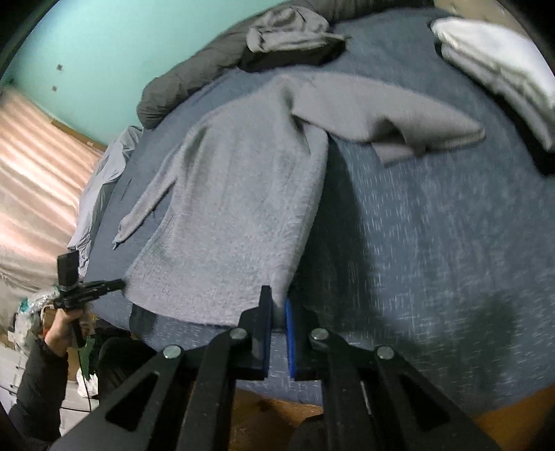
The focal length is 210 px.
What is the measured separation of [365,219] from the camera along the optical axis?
0.708 feet

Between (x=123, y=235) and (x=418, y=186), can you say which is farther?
(x=123, y=235)

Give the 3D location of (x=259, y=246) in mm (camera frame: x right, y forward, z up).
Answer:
(-22, 280, -12)

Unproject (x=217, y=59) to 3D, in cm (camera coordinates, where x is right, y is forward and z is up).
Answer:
(-28.6, 73.0, 85.7)

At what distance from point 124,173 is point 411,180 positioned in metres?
1.442

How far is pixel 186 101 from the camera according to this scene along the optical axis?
2.983 ft

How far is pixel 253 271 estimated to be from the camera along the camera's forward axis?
0.875ft

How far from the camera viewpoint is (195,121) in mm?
673

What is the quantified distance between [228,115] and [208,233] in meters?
0.374

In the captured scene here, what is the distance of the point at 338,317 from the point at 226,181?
0.312m

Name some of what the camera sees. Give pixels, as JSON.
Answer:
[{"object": "teal wall", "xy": [104, 41]}]

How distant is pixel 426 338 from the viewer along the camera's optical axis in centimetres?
13.4

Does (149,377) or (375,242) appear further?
(375,242)

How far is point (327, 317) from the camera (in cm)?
19.8

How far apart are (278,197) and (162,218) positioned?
0.365m

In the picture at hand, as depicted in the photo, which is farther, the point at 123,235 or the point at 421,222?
the point at 123,235

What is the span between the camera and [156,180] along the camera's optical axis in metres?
0.591

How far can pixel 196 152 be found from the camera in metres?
0.513
